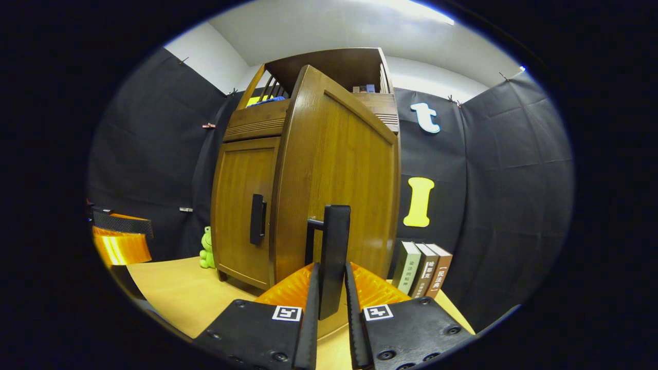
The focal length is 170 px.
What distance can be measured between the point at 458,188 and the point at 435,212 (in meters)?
0.237

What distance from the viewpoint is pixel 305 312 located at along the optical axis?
0.200 feet

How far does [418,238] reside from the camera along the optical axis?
0.852 meters

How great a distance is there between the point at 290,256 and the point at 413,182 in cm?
90.6

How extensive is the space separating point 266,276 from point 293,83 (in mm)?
1067

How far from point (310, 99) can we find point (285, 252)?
17.3 centimetres

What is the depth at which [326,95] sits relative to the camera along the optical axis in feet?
0.555

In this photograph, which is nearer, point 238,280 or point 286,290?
point 286,290

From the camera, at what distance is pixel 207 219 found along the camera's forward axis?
0.885 m

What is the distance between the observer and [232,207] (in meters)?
0.430

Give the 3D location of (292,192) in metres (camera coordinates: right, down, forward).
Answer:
(-0.033, 0.004, 0.141)

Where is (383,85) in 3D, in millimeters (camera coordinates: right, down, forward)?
(234, -521, 568)

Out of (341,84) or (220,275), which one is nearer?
(220,275)

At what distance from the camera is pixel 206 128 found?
882mm

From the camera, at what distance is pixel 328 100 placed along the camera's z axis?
0.566ft

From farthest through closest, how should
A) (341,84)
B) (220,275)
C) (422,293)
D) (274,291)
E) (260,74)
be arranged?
(341,84)
(260,74)
(220,275)
(422,293)
(274,291)

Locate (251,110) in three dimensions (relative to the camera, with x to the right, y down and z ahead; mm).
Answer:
(-271, -308, 464)

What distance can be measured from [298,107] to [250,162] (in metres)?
0.355

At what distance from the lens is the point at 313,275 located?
0.107 m

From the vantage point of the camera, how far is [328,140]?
176mm

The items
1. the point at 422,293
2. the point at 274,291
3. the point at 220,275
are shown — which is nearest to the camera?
the point at 274,291

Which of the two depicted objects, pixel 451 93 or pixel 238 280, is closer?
pixel 238 280

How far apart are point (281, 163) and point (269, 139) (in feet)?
1.135
